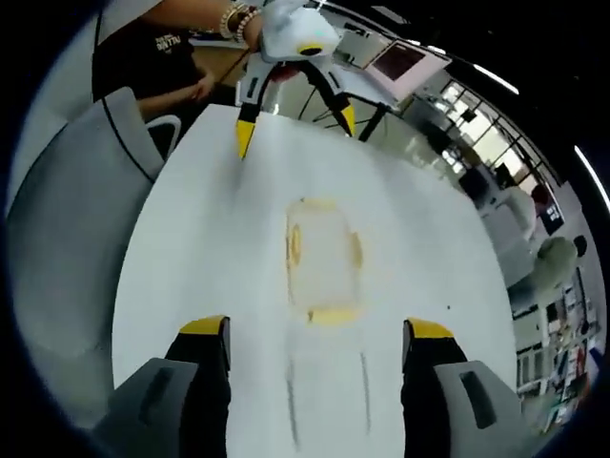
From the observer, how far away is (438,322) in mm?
321

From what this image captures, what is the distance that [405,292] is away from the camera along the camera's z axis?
1.068 feet

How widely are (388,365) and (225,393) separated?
273 millimetres

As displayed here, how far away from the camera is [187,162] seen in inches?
11.42

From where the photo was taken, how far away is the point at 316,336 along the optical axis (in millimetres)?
234

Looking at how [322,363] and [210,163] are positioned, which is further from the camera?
[210,163]

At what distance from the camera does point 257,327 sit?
0.21m

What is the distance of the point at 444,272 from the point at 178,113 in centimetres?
92.7

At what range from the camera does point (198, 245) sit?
9.24 inches

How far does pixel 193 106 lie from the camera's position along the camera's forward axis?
1.725ft

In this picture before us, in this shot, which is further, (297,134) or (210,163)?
(297,134)

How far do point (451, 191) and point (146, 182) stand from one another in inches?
39.53

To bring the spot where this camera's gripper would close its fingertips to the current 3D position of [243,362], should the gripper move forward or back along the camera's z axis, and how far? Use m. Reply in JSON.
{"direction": "forward", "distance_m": 0.058}

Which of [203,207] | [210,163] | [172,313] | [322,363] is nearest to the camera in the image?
[172,313]

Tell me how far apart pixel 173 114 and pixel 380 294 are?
777 mm

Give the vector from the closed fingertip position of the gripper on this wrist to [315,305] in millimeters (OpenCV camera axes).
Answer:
(-7, 41, 127)

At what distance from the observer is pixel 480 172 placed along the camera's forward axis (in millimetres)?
2984

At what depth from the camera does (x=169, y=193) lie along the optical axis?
0.25m

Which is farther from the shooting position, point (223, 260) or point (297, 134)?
point (297, 134)

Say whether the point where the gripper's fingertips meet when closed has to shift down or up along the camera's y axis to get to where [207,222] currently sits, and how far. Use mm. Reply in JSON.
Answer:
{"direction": "up", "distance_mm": 69}

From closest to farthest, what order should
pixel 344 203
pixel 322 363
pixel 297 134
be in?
1. pixel 322 363
2. pixel 344 203
3. pixel 297 134

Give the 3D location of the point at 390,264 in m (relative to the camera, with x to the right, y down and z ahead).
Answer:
(0.142, 0.059, 0.344)

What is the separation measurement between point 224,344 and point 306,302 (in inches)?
7.02

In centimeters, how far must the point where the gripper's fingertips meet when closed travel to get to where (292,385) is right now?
14.5

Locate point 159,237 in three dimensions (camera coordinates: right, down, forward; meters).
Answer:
(-0.205, 0.006, 0.215)

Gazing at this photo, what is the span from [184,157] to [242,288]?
25.6 cm

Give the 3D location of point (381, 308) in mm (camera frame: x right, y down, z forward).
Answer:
(110, 121, 291)
